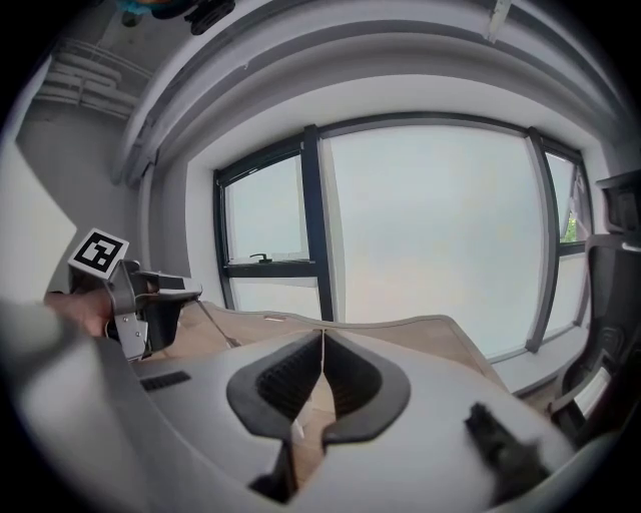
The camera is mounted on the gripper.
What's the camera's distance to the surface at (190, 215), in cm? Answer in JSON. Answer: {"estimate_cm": 92.3}
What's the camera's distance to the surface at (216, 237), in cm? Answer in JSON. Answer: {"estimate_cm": 113.0}
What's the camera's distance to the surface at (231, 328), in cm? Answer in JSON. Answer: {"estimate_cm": 53.2}
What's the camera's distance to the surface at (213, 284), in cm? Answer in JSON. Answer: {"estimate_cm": 109.0}
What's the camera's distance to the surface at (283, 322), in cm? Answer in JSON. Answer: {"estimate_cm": 57.7}
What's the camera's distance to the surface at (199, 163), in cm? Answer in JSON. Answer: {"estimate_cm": 92.4}
